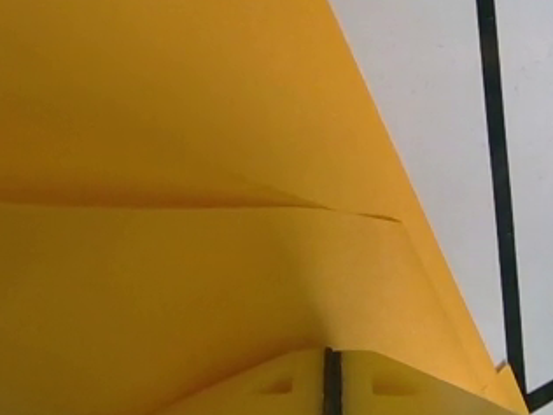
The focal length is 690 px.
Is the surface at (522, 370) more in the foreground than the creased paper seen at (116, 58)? No
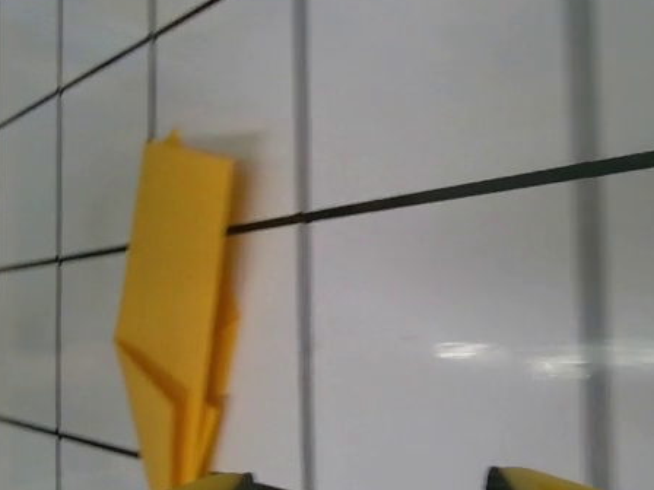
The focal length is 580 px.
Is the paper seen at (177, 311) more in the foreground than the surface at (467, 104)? No
